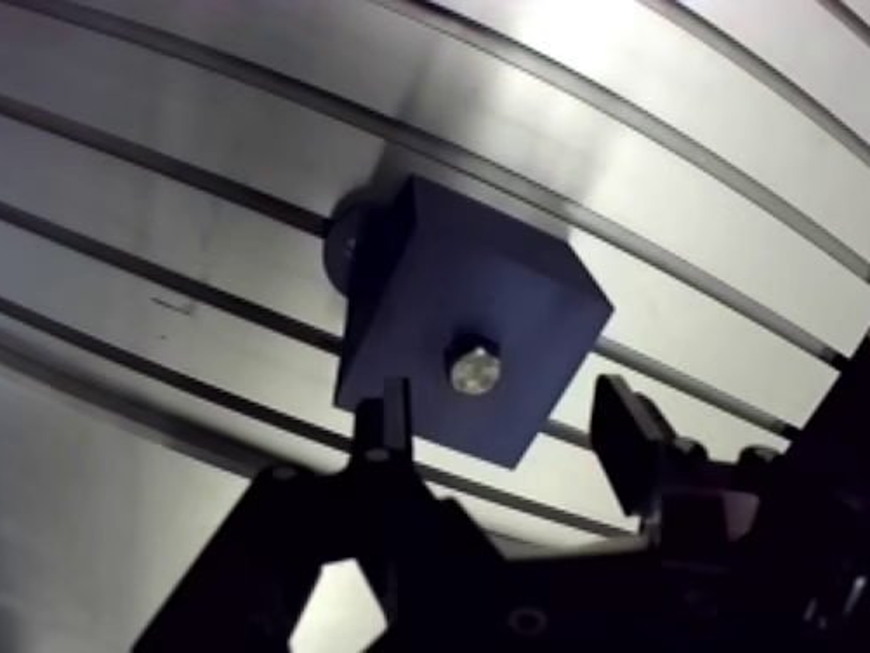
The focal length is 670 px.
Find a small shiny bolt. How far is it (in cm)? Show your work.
Pixel: (474, 370)
Edges: (457, 389), (492, 355)
Apparent size = √((492 − 457)² + (389 − 355)²) = 49 px
True size ≈ 1.6 cm
Depth = focal length × true size ÷ apparent size = 670 × 1.6 ÷ 49 = 21.9 cm
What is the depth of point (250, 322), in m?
0.301
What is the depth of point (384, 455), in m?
0.133
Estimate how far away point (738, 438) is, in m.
0.330
